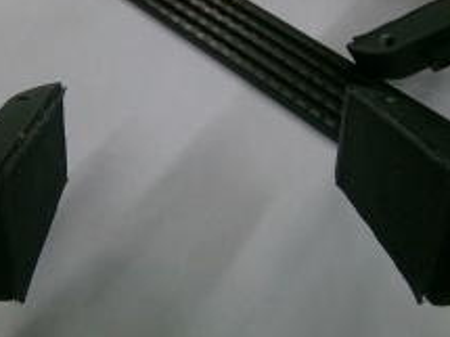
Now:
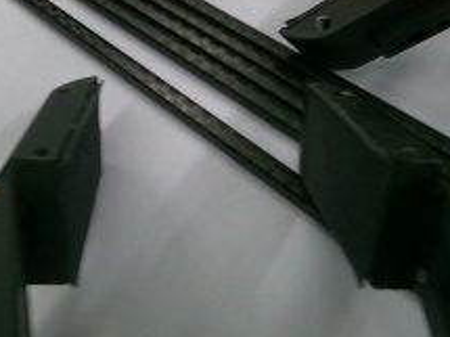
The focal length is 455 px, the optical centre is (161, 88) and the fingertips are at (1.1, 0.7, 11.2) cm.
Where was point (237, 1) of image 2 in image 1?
[297, 16]
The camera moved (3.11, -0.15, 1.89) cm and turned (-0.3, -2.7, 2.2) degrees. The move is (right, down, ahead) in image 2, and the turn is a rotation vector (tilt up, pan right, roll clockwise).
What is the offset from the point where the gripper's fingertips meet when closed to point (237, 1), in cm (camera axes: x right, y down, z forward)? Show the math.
In image 1: (297, 16)
Lens distortion: small
With the camera's turn undone = (297, 16) rotated by (0.3, 2.7, -2.2) degrees = (318, 7)
Parallax in x = 318 − 237 = 81 px
Pixels from centre = 318 − 161 = 157 px
Depth = (focal length × move right − pixels from centre × move ahead) / parallax = (455 × 3.11 − 157 × 1.89) / 81 = (1415.05 − 296.73) / 81 = 1118.32 / 81 = 13.8 cm
Right of the camera = (x − centre x) × depth / focal length = (237 − 161) × 13.8 / 455 = 2.3 cm
Down from the camera = (y − centre y) × depth / focal length = (1 − 88) × 13.8 / 455 = -2.6 cm
Offset = (right, down, depth) − fingertips = (2.3, -2.6, 13.8) − (1.1, 0.7, 11.2) = (1.2, -3.3, 2.6) cm
If I closed now, would that point be between the fingertips? no
